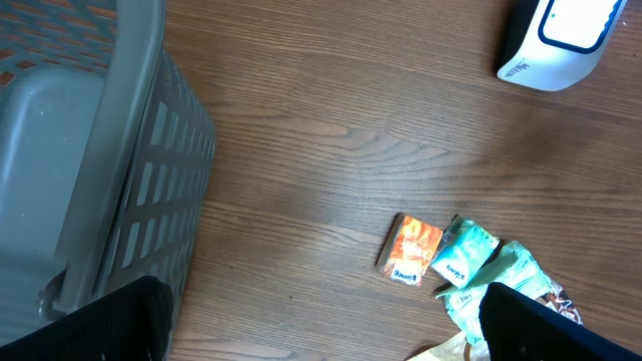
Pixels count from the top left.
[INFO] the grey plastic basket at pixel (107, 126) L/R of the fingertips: left
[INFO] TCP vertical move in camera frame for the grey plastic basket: up
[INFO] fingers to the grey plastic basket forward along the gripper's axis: 41 mm
